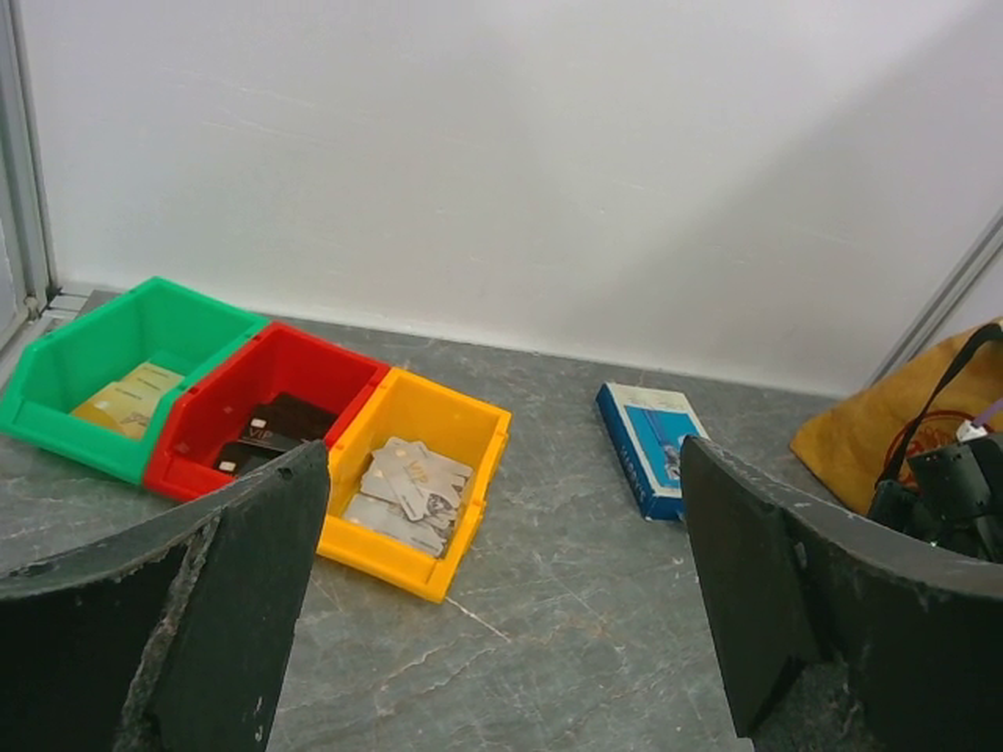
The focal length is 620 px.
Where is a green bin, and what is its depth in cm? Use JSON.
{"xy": [165, 325], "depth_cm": 57.9}
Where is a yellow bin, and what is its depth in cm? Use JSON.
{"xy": [412, 408], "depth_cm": 57.6}
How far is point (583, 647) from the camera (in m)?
0.483
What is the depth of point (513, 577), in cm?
51.8
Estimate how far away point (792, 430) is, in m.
0.864
